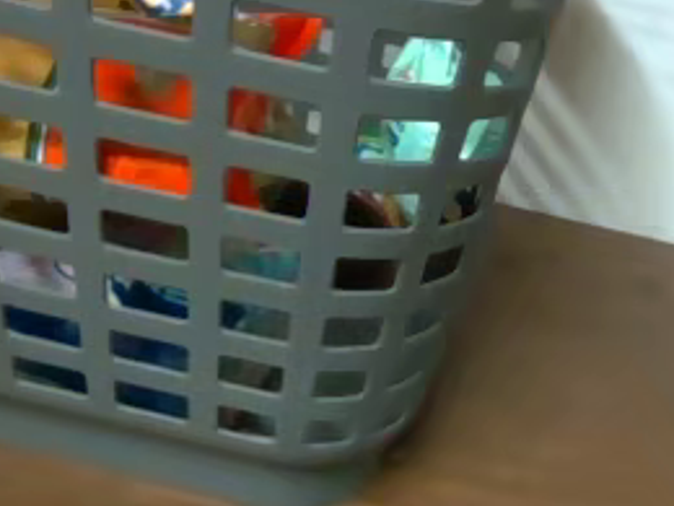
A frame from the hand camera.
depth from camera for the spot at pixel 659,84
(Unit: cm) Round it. approximately 56 centimetres
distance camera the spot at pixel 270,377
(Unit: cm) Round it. approximately 29 centimetres
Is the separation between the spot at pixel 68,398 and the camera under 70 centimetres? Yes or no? yes
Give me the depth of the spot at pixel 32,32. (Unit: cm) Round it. approximately 24 centimetres
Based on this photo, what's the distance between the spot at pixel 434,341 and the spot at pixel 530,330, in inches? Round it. approximately 7 inches
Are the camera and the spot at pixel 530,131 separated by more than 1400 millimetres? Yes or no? no
